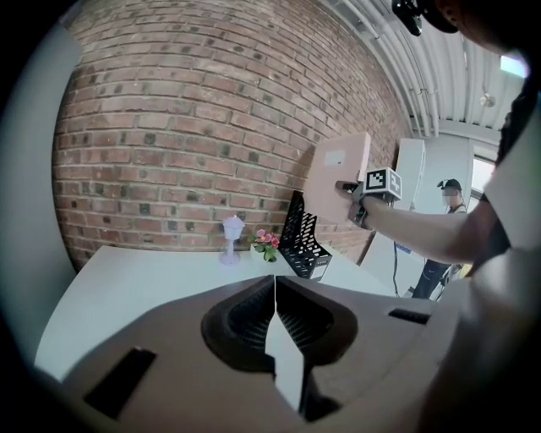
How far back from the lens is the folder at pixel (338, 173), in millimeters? Looks like 409 mm.
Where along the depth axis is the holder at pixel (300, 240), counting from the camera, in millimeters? 538 mm.
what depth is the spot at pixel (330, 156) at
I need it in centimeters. 45.0 cm from the camera.
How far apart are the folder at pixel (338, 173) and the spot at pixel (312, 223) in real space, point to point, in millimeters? ~230 mm
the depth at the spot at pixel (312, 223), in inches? 21.1 in.
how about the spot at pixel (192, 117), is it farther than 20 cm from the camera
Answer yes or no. yes
